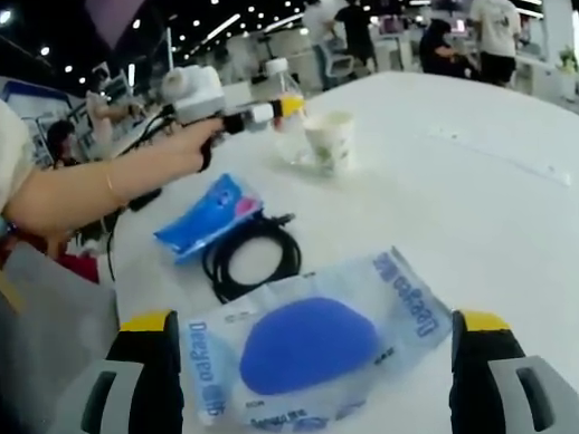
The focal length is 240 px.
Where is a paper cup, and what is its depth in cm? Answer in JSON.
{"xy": [329, 132], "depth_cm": 29.3}
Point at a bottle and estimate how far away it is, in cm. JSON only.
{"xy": [292, 143], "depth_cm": 36.9}
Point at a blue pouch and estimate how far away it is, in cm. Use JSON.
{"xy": [230, 203], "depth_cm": 29.7}
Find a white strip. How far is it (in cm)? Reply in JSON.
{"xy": [235, 17], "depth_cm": 339.7}
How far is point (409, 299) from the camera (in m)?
0.162
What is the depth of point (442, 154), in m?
0.327
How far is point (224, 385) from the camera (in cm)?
14.4
